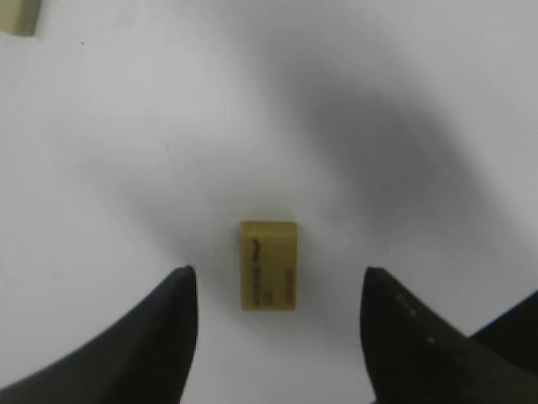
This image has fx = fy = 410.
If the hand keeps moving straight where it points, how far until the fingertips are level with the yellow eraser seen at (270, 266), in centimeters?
2.9 centimeters
